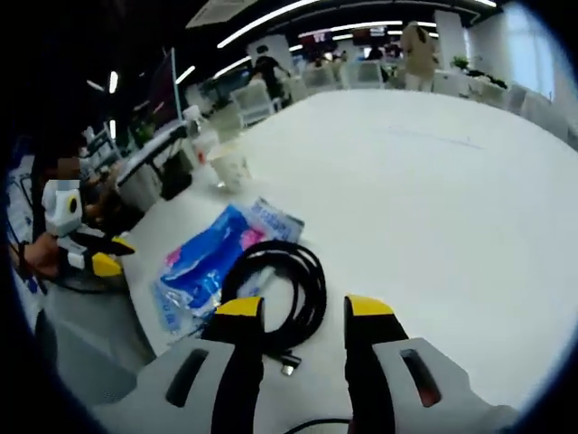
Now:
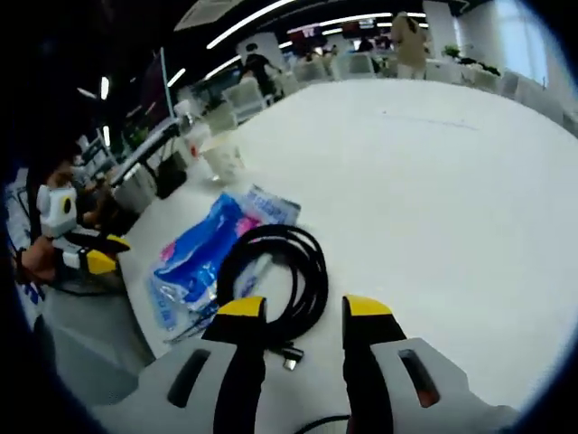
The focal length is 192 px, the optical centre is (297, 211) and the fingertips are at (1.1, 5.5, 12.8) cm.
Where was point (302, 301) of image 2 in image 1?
[301, 315]
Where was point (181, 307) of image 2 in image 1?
[185, 313]
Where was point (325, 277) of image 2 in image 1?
[324, 294]
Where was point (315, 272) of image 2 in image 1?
[315, 288]
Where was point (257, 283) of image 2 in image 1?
[260, 294]
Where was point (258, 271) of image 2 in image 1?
[261, 283]
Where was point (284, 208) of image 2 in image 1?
[288, 224]
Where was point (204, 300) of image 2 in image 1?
[208, 307]
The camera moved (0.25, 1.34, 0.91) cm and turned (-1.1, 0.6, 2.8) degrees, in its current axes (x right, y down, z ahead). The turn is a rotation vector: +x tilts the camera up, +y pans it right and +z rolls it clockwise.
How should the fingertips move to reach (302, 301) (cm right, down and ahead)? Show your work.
In image 1: (301, 315)
Lens distortion: small
Corrected for the turn = (301, 315) rotated by (1.1, -0.6, -2.8) degrees = (304, 310)
Shift in y = 310 − 301 = 9 px, too small to triangulate
Depth by eye ≈ 13.4 cm
Right of the camera ≈ 0.3 cm
Down from the camera ≈ 6.8 cm
Offset = (right, down, depth) − fingertips = (0.3, 6.8, 13.4) − (1.1, 5.5, 12.8) = (-0.8, 1.3, 0.6) cm
Is that point where the fingertips would close? maybe
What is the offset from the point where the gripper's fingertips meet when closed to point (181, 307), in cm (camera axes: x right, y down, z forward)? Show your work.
In image 1: (185, 313)
Lens distortion: too large to triangulate
Depth by eye ≈ 16.0 cm
Right of the camera ≈ -12.6 cm
Down from the camera ≈ 10.4 cm
Offset = (right, down, depth) − fingertips = (-12.6, 10.4, 16.0) − (1.1, 5.5, 12.8) = (-13.7, 4.9, 3.2) cm
Is that point where the fingertips would close? no
